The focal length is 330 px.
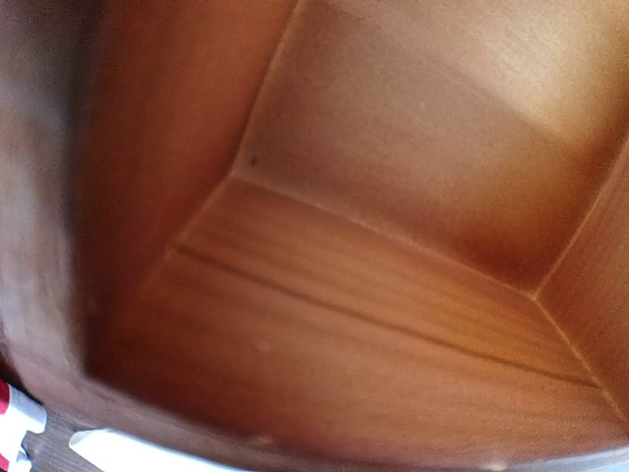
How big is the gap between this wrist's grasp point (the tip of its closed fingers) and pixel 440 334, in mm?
68

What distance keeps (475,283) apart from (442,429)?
0.042m

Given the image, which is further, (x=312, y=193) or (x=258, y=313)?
(x=312, y=193)

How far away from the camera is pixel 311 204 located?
0.060 m

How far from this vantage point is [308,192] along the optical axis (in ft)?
0.194

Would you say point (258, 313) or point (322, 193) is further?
point (322, 193)

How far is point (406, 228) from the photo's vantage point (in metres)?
0.063

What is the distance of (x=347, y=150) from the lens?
5.6cm

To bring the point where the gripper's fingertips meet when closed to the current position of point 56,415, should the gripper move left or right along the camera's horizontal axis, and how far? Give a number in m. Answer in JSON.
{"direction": "left", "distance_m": 0.133}

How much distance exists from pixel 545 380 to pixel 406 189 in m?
0.041

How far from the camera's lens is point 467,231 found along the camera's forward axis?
0.064 m

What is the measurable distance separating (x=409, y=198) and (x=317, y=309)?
3.4cm

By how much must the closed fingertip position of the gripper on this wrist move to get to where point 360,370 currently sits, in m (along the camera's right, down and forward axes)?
(0.002, -0.041, -0.064)

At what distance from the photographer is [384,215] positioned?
0.062m

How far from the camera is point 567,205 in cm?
6.2

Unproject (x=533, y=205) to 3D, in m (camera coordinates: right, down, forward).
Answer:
(0.045, -0.009, 0.061)

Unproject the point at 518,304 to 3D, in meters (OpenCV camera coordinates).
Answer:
(0.043, 0.013, 0.064)

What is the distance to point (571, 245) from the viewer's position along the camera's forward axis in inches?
2.59

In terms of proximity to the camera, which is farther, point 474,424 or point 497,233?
point 497,233

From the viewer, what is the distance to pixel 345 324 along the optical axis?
35 mm

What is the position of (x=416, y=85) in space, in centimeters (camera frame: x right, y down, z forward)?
(1.6, -2.7, 5.1)

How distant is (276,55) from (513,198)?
0.175 ft

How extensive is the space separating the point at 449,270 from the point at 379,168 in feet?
0.080
